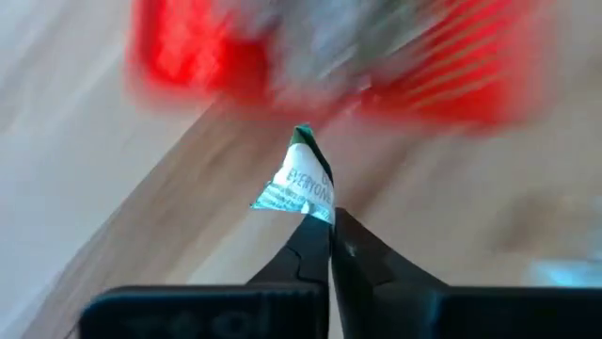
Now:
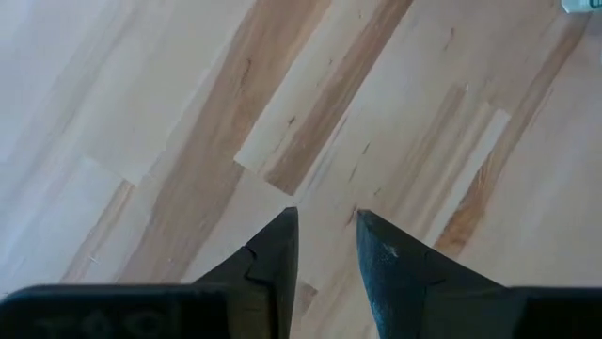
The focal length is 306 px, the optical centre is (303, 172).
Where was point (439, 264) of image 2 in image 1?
on the gripper
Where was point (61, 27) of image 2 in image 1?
out of view
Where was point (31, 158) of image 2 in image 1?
out of view
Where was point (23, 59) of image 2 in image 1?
out of view
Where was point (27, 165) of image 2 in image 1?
out of view
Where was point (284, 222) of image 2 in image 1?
on the gripper
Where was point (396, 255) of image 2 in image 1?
on the gripper
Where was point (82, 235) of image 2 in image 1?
out of view
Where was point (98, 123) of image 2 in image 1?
out of view
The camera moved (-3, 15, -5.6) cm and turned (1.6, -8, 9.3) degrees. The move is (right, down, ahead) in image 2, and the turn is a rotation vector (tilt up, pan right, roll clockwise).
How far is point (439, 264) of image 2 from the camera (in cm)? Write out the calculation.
Same point in image 1: it moves with the camera, so can't triangulate
Estimated depth ≈ 6.7 cm
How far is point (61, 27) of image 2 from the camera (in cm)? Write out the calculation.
Same point in image 1: out of view, so can't triangulate
Estimated depth ≈ 20.2 cm
